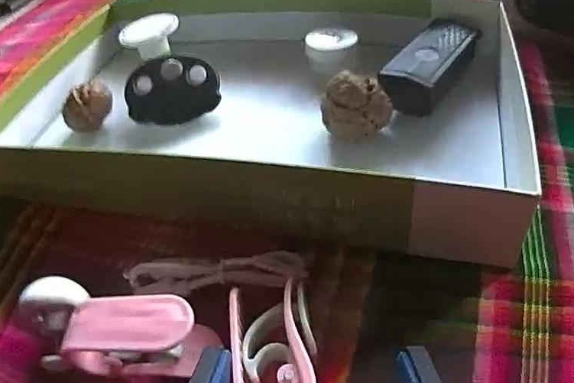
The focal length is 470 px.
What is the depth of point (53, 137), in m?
0.224
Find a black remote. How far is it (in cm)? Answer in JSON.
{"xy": [421, 74], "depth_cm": 18.8}
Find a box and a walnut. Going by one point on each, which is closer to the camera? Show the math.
Box: pixel (447, 185), depth ≈ 12.7 cm
Walnut: pixel (358, 108), depth ≈ 17.7 cm
Comparison: 12.7 < 17.7
Closer to the camera: box
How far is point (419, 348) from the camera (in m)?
0.113
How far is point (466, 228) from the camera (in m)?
0.138
